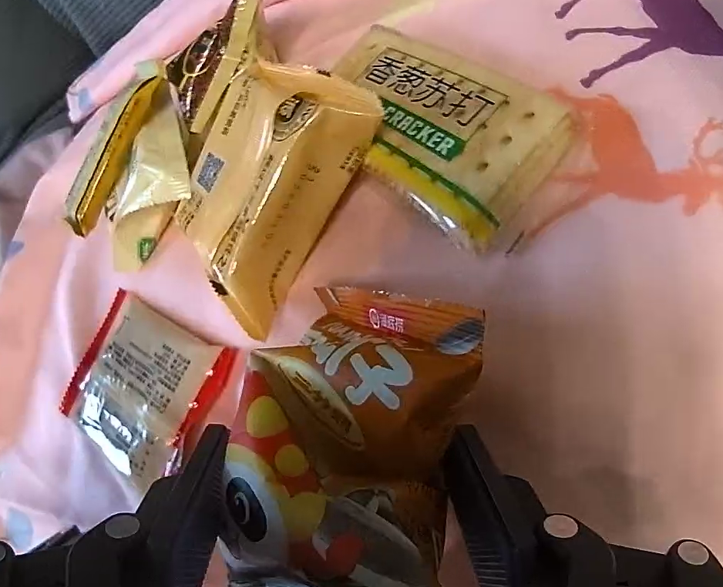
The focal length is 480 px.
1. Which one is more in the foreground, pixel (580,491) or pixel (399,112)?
Pixel (580,491).
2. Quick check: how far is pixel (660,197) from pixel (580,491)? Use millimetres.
Approx. 84 mm.
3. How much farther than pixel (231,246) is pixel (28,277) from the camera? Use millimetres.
Approx. 122 mm.
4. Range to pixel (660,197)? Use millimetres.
Approx. 116 mm.
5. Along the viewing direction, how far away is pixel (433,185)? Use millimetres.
Approx. 136 mm.
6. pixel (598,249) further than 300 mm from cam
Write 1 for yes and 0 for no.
0
